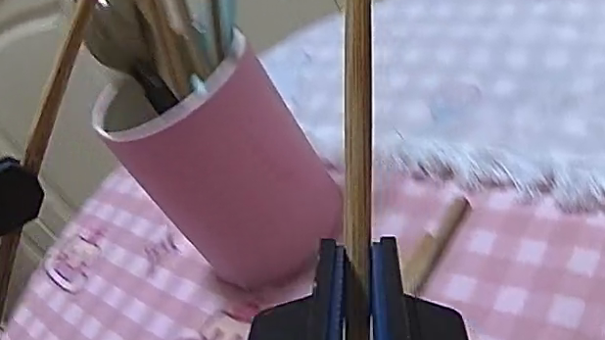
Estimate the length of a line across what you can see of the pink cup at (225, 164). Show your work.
Real span ≈ 7.4 cm
Opposite edges: (159, 207), (294, 121)
Span in pixels = √((294 - 159)² + (207 - 121)²) = 160 px
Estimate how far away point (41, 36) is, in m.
1.09
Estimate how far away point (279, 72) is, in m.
0.44
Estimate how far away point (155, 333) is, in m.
0.30
